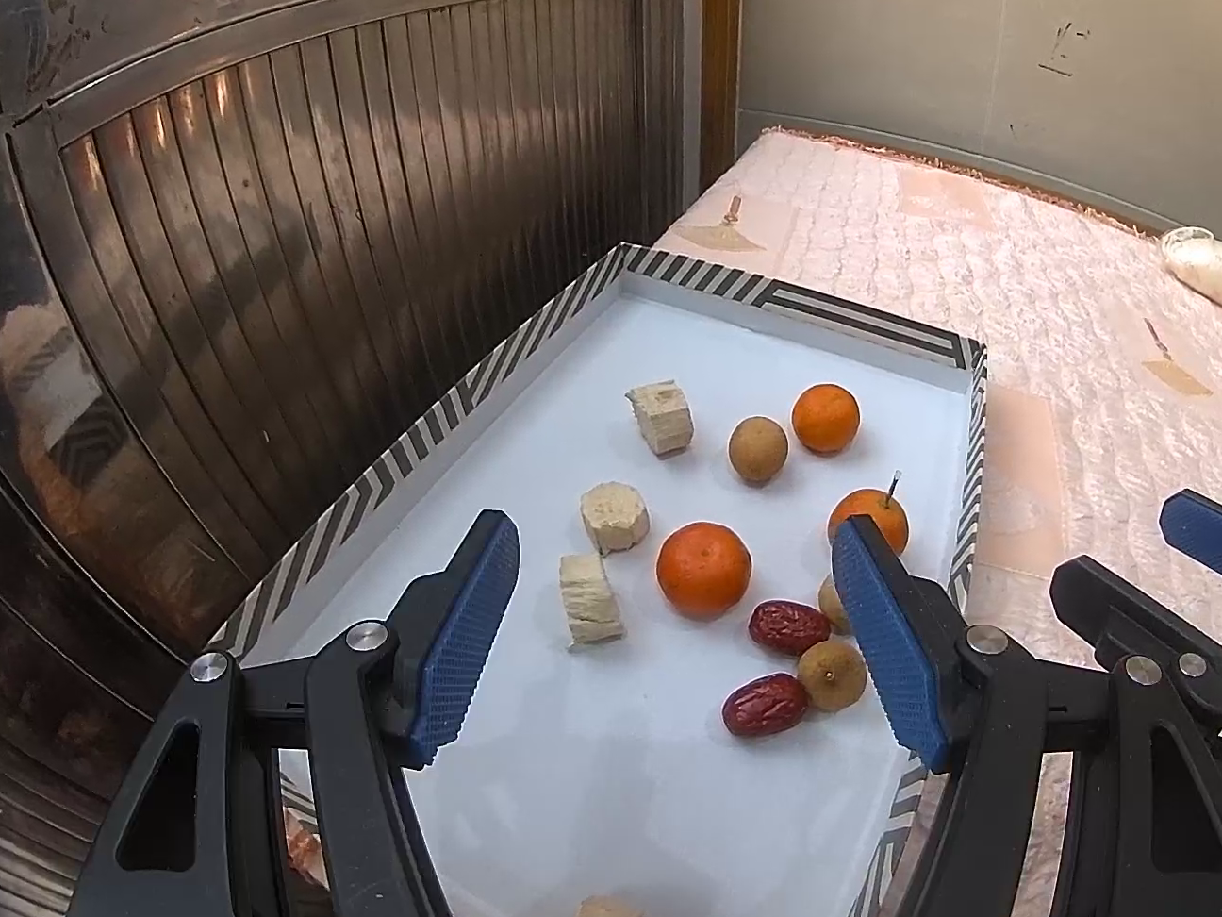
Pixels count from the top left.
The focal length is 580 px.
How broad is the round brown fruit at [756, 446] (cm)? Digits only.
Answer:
2.6
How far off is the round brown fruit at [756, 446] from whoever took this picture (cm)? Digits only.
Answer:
24.4
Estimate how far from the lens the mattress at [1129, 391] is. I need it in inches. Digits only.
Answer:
12.2
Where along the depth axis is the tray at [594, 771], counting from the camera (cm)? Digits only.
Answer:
15.8
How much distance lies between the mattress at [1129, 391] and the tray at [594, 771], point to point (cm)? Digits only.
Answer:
39.3
